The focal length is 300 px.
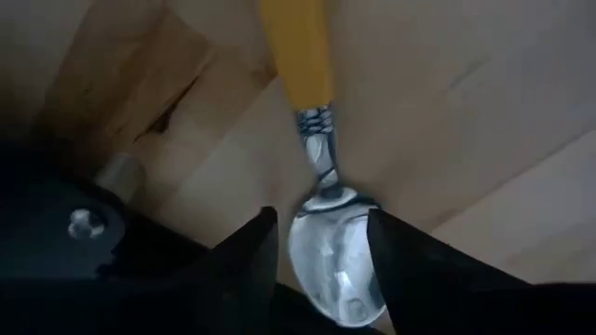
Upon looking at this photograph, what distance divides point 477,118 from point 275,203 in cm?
8.4

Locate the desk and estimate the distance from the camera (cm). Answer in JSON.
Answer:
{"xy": [484, 122], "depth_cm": 11.1}

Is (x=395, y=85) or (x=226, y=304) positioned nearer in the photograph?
(x=226, y=304)

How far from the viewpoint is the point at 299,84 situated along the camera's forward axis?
84 millimetres

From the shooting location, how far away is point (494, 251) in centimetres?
16.6

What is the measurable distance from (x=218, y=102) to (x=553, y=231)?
0.181 m

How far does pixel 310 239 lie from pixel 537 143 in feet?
0.326

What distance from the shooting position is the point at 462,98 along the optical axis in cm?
10.4

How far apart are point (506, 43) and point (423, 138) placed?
3.9 centimetres

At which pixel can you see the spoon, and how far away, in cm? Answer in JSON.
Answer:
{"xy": [334, 256], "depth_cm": 11.8}

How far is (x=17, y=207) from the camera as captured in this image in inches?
3.49

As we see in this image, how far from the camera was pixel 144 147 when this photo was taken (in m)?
0.106

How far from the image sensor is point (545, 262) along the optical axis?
7.00 inches

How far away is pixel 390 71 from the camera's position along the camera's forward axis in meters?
0.096

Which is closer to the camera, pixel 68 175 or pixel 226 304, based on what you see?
pixel 226 304

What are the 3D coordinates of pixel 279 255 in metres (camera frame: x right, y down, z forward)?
(-0.009, 0.040, 0.140)

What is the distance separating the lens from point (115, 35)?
83mm

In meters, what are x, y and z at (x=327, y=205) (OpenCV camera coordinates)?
(0.011, 0.014, 0.117)

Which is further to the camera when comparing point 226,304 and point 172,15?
point 172,15
